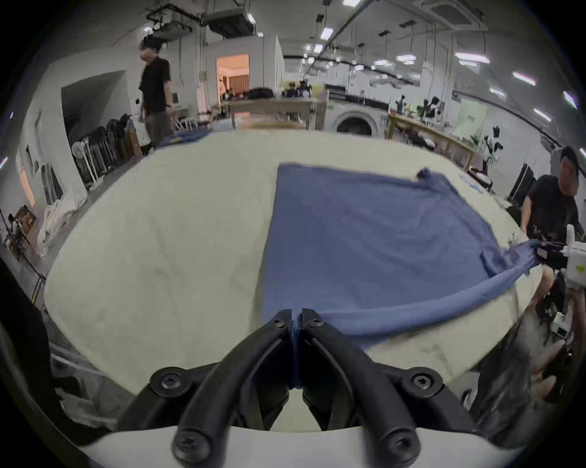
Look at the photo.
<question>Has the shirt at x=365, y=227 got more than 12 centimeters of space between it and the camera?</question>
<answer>Yes</answer>
